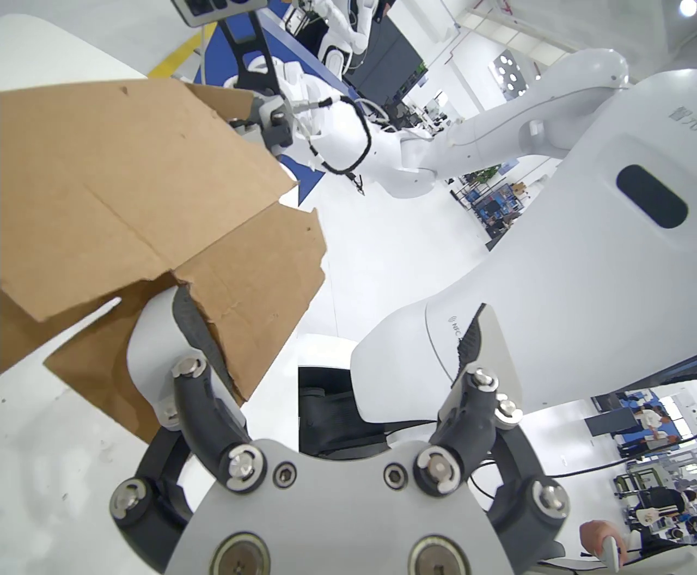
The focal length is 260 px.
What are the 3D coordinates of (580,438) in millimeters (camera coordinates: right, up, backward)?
(3608, -2147, -3600)

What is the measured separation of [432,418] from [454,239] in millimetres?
5032

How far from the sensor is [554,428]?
3.273m

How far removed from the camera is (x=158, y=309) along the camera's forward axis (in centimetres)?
8.9

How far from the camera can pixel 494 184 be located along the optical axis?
6007 millimetres

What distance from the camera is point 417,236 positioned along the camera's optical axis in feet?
11.872

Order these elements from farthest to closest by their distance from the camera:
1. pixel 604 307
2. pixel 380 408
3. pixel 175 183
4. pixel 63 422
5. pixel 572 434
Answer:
pixel 572 434, pixel 380 408, pixel 604 307, pixel 63 422, pixel 175 183

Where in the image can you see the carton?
(125, 191)

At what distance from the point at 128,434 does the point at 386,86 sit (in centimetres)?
589.4

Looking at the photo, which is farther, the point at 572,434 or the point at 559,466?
the point at 572,434

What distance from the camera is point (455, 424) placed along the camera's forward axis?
73mm

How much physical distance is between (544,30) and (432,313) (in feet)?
23.866

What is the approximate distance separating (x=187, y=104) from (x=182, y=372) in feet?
0.429

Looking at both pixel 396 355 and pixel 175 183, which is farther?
pixel 396 355

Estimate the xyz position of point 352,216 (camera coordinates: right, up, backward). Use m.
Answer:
(0.129, 0.759, -2.553)

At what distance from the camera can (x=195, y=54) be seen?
210.3 cm

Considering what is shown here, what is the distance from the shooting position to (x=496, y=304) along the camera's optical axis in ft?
1.020

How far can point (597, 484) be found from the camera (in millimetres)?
3253
